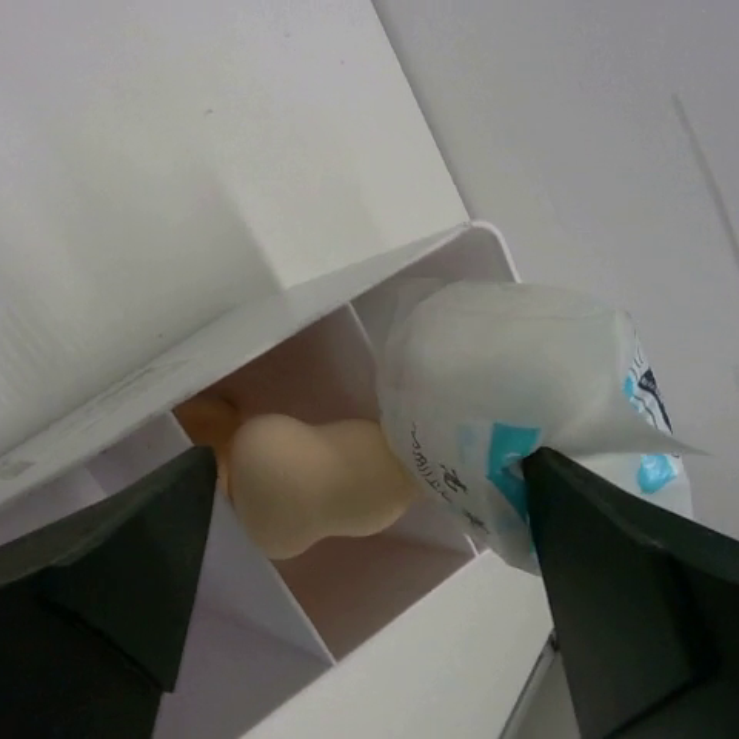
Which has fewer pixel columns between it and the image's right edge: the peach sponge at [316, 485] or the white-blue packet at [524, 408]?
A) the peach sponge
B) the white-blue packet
B

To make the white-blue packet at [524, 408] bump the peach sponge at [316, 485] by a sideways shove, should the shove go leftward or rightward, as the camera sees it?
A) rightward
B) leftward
B

